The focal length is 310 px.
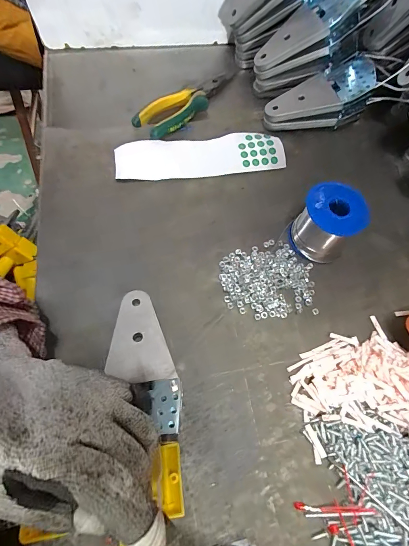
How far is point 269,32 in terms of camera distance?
448 millimetres

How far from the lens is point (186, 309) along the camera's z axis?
32.9 centimetres

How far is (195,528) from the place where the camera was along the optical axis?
25.1cm

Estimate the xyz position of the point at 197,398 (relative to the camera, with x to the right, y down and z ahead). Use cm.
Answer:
(-0.6, 11.8, 29.1)

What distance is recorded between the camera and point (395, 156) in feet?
1.442

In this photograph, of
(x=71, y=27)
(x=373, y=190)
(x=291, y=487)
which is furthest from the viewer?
(x=71, y=27)

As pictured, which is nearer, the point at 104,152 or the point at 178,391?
the point at 178,391

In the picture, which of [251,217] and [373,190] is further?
[373,190]

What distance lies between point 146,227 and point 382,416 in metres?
0.307

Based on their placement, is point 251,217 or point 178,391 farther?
point 251,217

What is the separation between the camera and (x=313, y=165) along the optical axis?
0.419 m

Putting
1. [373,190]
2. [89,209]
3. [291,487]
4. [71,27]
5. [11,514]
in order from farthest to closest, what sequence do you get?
[71,27] > [373,190] > [89,209] > [291,487] > [11,514]

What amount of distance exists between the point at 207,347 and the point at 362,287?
0.189 metres

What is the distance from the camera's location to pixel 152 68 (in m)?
0.481

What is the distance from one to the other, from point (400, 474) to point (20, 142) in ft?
5.547

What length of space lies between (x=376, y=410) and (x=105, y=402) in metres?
0.245

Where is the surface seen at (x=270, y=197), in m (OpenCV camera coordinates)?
(0.084, -0.096, 0.392)

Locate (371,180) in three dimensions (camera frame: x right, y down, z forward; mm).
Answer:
(226, -125, 419)

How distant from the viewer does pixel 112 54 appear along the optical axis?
1.625 ft

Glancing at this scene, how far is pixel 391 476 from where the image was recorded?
0.872ft

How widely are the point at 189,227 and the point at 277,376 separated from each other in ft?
0.622

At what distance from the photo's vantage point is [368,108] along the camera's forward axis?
0.449 m

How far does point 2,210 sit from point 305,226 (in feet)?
4.391
